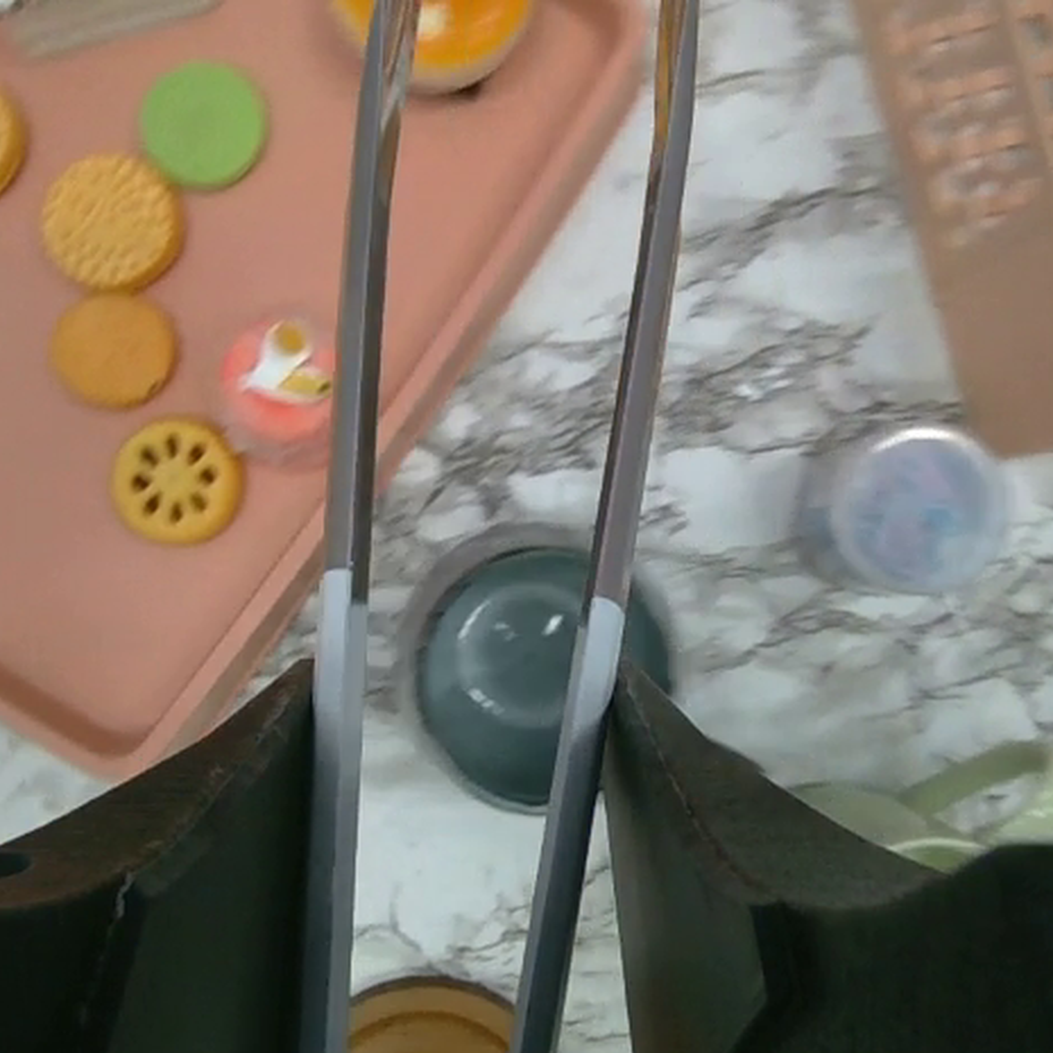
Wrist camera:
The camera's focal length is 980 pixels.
Is the orange cookie located at (114,340) less wide than 6.4 cm? -> yes
Looking at the gripper camera image, is the yellow cookie located at (114,213) narrower than 11 cm? -> yes
Which way does the yellow cookie located at (114,213) need to move, left or right, to be horizontally centred in the photo? -> right
